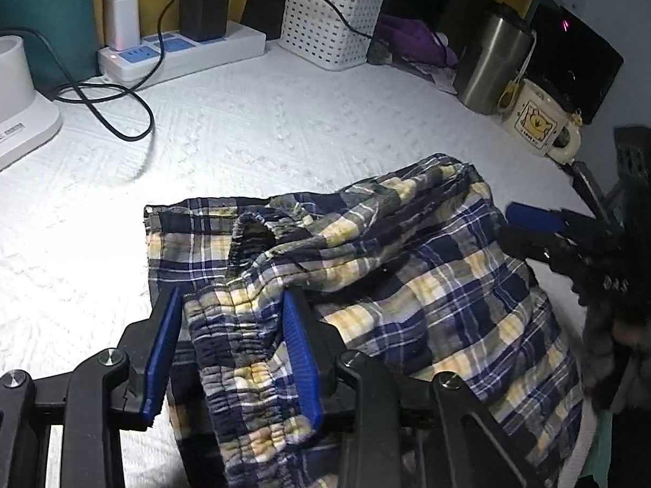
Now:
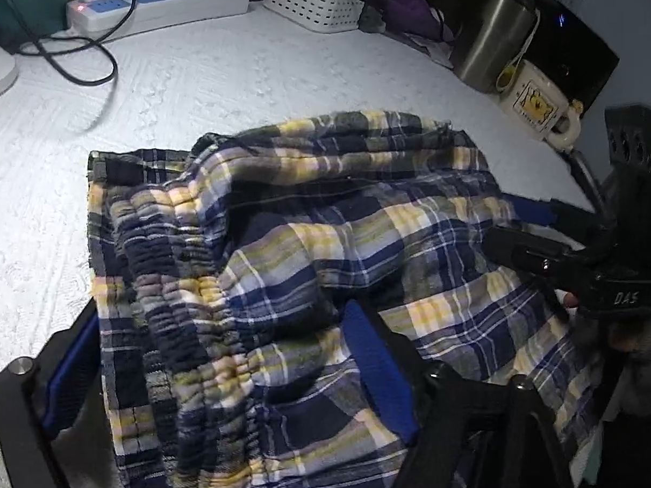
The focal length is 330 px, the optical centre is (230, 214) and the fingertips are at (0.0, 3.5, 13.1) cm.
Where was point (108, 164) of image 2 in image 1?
[161, 216]
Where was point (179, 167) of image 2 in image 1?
[220, 214]
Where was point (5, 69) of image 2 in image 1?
[51, 117]
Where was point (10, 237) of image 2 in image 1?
[78, 272]
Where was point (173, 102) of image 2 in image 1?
[206, 151]
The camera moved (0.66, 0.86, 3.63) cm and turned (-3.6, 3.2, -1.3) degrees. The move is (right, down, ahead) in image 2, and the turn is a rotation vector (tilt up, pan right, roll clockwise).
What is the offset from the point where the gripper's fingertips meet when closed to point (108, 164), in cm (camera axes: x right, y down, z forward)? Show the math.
In image 1: (161, 216)
Lens distortion: too large to triangulate
Estimated depth ≈ 12.9 cm
Right of the camera ≈ -5.1 cm
Down from the camera ≈ -2.1 cm
Offset = (right, down, depth) - fingertips = (-5.1, -2.1, 12.9) - (0.0, 3.5, 13.1) = (-5.1, -5.6, -0.2) cm
Between the fingers? no
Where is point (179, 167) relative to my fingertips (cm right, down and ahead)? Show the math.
In image 1: (220, 214)
Lens distortion: small
Corrected for the turn = (220, 214) rotated by (3.6, -3.2, 1.3) degrees = (202, 193)
Parallax in y = 193 - 167 = 26 px
Pixels from centre = 193 - 214 = -21 px
Depth = (focal length * move down - pixels from centre * move ahead) / parallax = (330 * 0.86 - (-21) * 3.63) / 26 = (283.8 - (-76.23)) / 26 = 360.03 / 26 = 13.8 cm
Right of the camera = (x - centre x) * depth / focal length = (179 - 230) * 13.8 / 330 = -2.1 cm
Down from the camera = (y - centre y) * depth / focal length = (167 - 214) * 13.8 / 330 = -2.0 cm
Offset = (right, down, depth) - fingertips = (-2.1, -2.0, 13.8) - (0.0, 3.5, 13.1) = (-2.1, -5.5, 0.7) cm
Between the fingers? no
